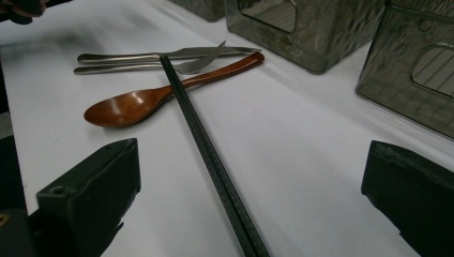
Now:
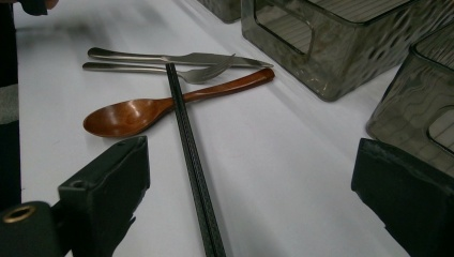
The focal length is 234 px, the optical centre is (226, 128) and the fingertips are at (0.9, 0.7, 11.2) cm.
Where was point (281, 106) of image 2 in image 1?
[275, 83]
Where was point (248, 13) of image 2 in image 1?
[232, 6]
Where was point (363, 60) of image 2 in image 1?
[344, 31]
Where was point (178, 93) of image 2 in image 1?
[176, 81]
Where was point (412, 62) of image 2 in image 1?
[389, 14]
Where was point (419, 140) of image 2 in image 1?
[406, 90]
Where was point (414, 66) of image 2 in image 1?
[392, 18]
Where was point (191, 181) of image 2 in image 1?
[205, 161]
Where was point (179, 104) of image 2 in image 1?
[179, 89]
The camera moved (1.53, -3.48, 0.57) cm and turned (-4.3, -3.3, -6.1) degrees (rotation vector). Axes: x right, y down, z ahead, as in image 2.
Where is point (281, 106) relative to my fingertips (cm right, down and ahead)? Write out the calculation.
Same point in image 1: (275, 83)
Lens distortion: small
Without the rotation = (275, 83) rotated by (4.3, 3.3, 6.1) degrees = (296, 70)
Disparity in y = 70 - 106 = -36 px
Pixels from centre = 70 - 128 = -58 px
Depth = (focal length * move down - pixels from centre * move ahead) / disparity = (234 * (-3.48) - (-58) * 0.57) / (-36) = (-814.32 - (-33.06)) / (-36) = -781.26 / (-36) = 21.7 cm
Right of the camera = (x - centre x) * depth / focal length = (281 - 226) * 21.7 / 234 = 5.1 cm
Down from the camera = (y - centre y) * depth / focal length = (106 - 128) * 21.7 / 234 = -2.0 cm
From the fingertips = (right, down, depth) - fingertips = (5.1, -2.0, 21.7) - (0.9, 0.7, 11.2) = (4.2, -2.7, 10.5) cm
Would closing now pinch that exact spot? no
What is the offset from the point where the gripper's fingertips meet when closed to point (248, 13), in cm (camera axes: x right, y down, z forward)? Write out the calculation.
Same point in image 1: (232, 6)
Lens distortion: small
Without the rotation = (232, 6) rotated by (4.3, 3.3, 6.1) degrees = (261, -16)
Disparity in y = -16 - 13 = -29 px
Pixels from centre = -16 - 128 = -144 px
Depth = (focal length * move down - pixels from centre * move ahead) / disparity = (234 * (-3.48) - (-144) * 0.57) / (-29) = (-814.32 - (-82.08)) / (-29) = -732.24 / (-29) = 25.2 cm
Right of the camera = (x - centre x) * depth / focal length = (248 - 226) * 25.2 / 234 = 2.4 cm
Down from the camera = (y - centre y) * depth / focal length = (13 - 128) * 25.2 / 234 = -12.4 cm
From the fingertips = (right, down, depth) - fingertips = (2.4, -12.4, 25.2) - (0.9, 0.7, 11.2) = (1.5, -13.1, 14.0) cm
Would closing now pinch that exact spot? no
